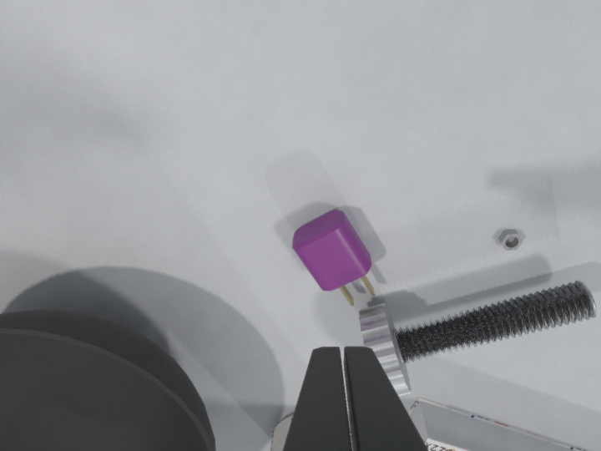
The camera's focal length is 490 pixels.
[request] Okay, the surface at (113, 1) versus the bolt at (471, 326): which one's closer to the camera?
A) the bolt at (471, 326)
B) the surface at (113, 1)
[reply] B
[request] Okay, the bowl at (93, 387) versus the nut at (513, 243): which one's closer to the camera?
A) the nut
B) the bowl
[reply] A
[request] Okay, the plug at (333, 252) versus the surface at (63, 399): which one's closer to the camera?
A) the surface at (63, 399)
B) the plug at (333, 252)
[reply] B
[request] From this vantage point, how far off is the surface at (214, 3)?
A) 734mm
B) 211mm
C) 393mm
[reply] B
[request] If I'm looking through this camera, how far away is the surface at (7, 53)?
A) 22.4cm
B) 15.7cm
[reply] A
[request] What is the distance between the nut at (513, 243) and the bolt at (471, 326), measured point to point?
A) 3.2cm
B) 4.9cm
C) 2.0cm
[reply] B
